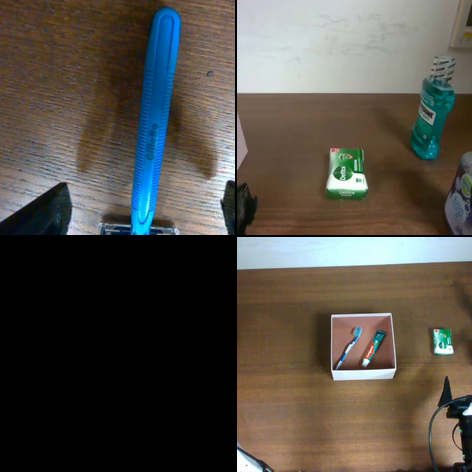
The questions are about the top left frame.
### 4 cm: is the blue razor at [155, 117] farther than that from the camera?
yes

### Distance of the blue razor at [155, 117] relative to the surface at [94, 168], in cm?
I'd say 4.6 cm.

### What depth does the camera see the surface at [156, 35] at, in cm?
Somewhere near 6.8 cm.

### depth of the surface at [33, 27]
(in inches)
Close to 3.3 in.

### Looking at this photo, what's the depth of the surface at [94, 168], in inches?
The surface at [94, 168] sits about 4.1 in away.

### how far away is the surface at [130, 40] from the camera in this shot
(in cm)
Roughly 8.0 cm.

